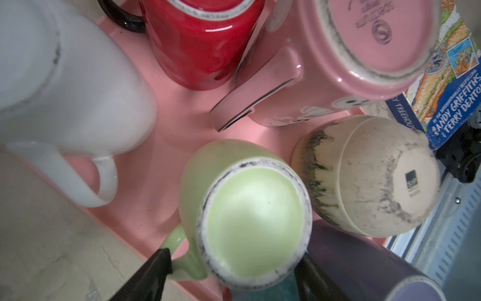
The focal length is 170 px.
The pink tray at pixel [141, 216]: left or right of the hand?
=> left
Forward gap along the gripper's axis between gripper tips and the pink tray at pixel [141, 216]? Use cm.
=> 5.5
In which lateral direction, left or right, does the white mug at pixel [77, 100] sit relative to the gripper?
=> left
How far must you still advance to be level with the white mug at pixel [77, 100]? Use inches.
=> 0.5
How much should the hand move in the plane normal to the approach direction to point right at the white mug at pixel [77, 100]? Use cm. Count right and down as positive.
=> [-6.5, -7.1]
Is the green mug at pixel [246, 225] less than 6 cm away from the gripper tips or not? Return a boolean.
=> true
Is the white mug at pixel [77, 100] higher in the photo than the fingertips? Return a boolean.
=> true
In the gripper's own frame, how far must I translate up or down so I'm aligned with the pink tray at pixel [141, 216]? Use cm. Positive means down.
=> 4.1
